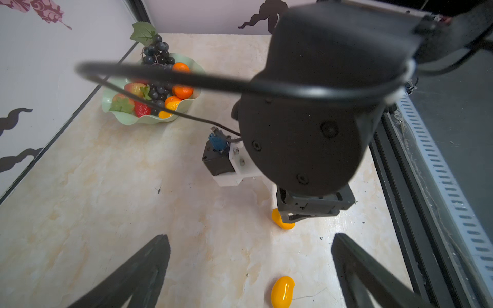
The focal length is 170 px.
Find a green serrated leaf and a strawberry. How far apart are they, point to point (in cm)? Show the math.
Green serrated leaf: pixel (144, 30), depth: about 41.7 cm
Strawberry: pixel (141, 110), depth: about 39.7 cm
Gap in the image plane: about 18.6 cm
Depth gap = 41.7 - 39.7 = 2.0 cm
Total distance = sqrt(gap in the image plane^2 + depth gap^2) = sqrt(18.6^2 + 2.0^2) = 18.7 cm
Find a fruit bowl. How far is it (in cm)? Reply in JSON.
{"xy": [127, 119], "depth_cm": 35.5}
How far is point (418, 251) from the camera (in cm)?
25.8
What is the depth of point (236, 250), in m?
0.27
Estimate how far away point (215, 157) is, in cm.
17.3
